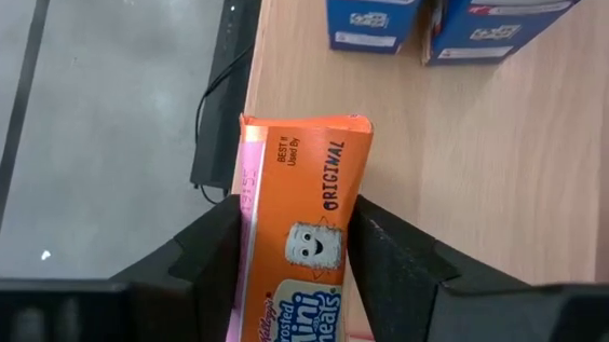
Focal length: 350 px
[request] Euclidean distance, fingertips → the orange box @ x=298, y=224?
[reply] 2.3 cm
